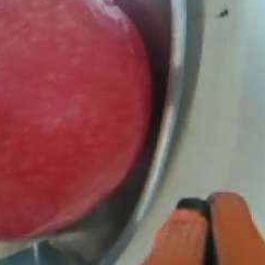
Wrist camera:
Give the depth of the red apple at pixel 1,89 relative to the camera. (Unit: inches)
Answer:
It's about 4.9 inches away.
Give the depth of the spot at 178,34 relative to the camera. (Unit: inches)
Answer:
It's about 5.7 inches away.
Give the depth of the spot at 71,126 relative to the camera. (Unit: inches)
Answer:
It's about 5.1 inches away.
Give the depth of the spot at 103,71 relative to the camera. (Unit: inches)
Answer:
It's about 5.3 inches away.
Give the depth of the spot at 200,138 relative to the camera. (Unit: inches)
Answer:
It's about 6.5 inches away.
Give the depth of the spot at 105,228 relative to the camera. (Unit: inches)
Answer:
It's about 7.4 inches away.
